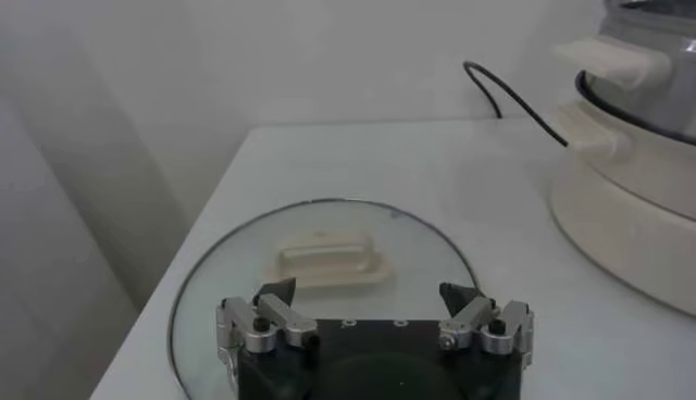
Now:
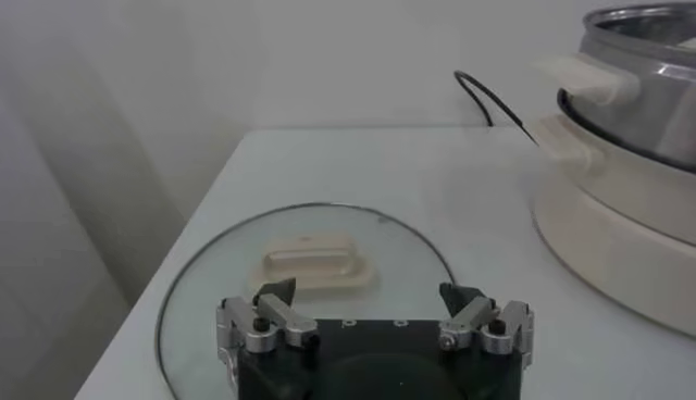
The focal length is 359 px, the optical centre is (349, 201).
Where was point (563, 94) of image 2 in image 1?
[582, 79]
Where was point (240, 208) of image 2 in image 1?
[249, 205]
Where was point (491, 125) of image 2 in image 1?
[500, 117]
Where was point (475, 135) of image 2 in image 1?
[486, 127]
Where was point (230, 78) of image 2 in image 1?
[234, 75]
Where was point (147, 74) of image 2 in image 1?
[150, 72]
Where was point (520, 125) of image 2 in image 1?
[532, 115]
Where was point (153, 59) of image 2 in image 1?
[156, 56]
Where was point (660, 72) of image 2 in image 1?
[689, 49]
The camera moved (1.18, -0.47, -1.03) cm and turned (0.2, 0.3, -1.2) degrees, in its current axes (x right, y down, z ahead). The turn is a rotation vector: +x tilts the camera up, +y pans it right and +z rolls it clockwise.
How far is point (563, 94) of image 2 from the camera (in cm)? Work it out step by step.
Same point in image 1: (582, 79)
Lens distortion: small
Corrected for the turn = (582, 79) rotated by (-0.2, -0.3, 1.2) degrees = (582, 86)
Disparity in x = 582 - 563 = 19 px
Pixels from centre = 582 - 349 = 233 px
Depth = (focal length * move right - pixels from centre * move ahead) / disparity = (359 * 1.18 - 233 * (-1.03)) / 19 = (423.62 - (-239.99)) / 19 = 663.61 / 19 = 34.9 cm
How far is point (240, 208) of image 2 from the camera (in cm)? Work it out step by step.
Same point in image 1: (249, 205)
Lens distortion: small
Corrected for the turn = (249, 205) rotated by (-0.2, -0.3, 1.2) degrees = (247, 204)
Disparity in x = 247 - 240 = 7 px, too small to triangulate
Depth ~ 46.4 cm
